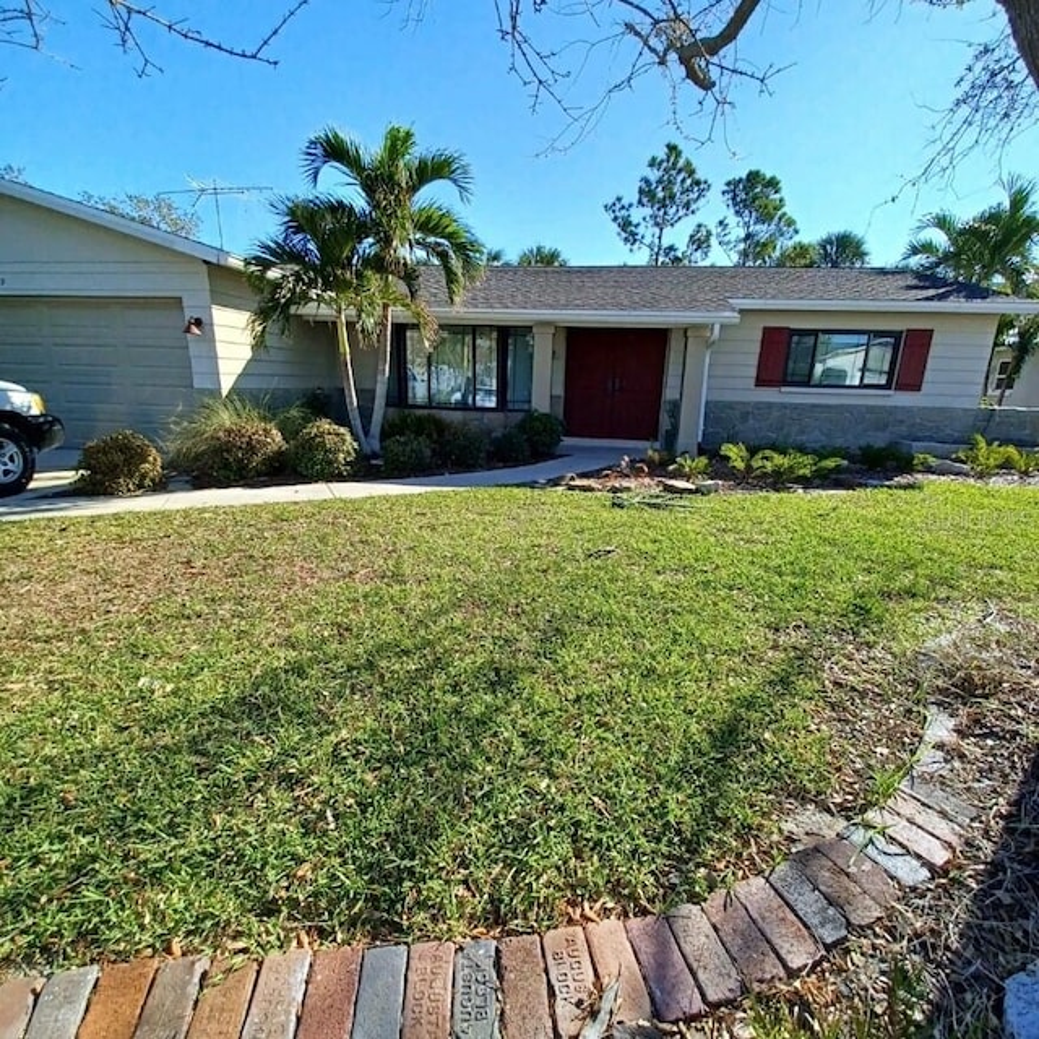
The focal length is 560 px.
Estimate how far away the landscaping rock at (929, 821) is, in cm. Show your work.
Edge pixels: (893, 799), (961, 843)
Real size ≈ 28.1 cm
Size in pixels = √((961 - 893)² + (843 - 799)²) = 81 px
Distance = focal length × real size / size in pixels = 560 × 28.1 / 81 = 194.3 cm
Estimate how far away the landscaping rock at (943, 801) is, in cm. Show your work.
Edge pixels: (905, 779), (971, 820)
Real size ≈ 28.6 cm
Size in pixels = √((971 - 905)² + (820 - 779)²) = 78 px
Distance = focal length × real size / size in pixels = 560 × 28.6 / 78 = 205.3 cm
